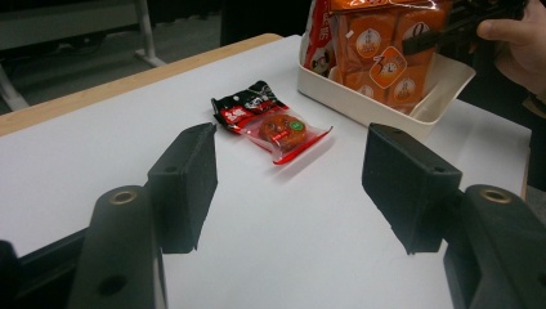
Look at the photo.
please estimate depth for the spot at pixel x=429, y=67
16.2 inches
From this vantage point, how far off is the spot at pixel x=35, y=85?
59.1 inches
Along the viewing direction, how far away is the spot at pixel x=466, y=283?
2.7 inches
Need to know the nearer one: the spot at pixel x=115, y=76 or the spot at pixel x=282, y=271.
The spot at pixel x=282, y=271
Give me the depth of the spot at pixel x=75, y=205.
10.5 inches
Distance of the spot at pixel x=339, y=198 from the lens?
12.5 inches
